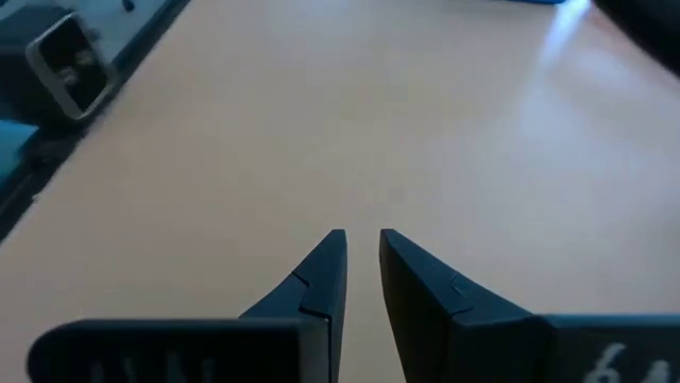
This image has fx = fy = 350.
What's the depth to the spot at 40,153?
about 0.187 m
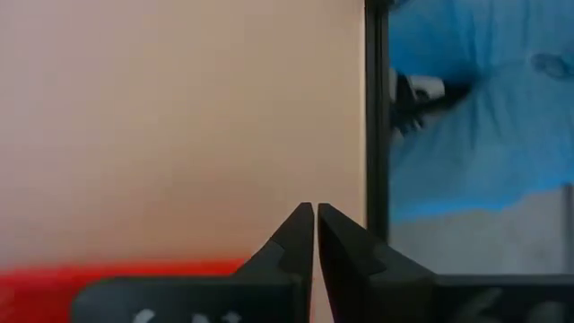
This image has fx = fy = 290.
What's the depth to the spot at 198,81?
about 0.210 m
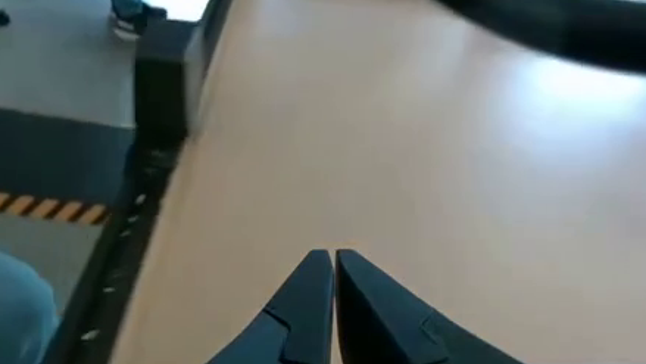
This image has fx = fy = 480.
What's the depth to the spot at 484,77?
about 0.427 m
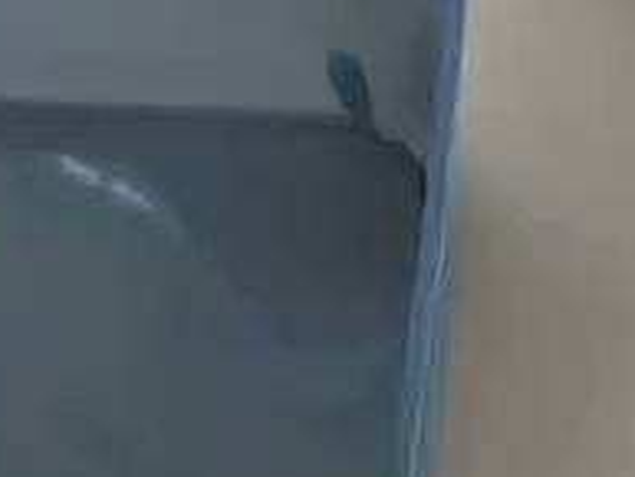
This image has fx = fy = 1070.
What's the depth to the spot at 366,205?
about 0.224 m
